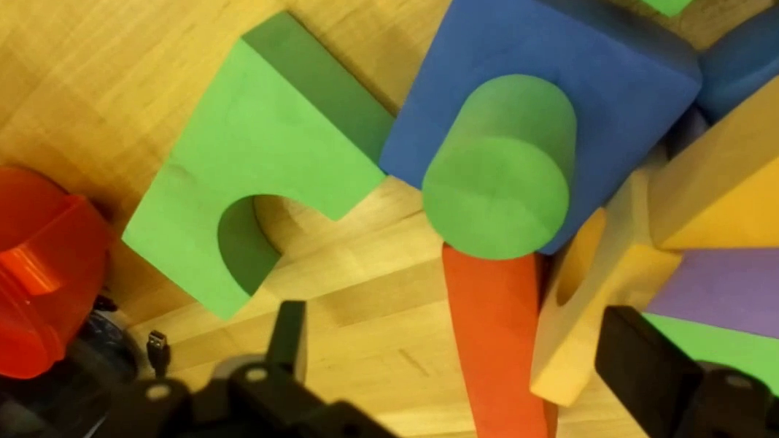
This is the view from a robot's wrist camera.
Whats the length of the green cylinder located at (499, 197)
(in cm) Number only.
5.6

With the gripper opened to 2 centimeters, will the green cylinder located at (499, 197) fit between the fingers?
No

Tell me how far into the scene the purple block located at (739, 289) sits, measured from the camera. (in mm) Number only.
184

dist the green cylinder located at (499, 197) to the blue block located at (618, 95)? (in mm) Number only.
53

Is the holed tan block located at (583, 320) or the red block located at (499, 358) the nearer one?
holed tan block

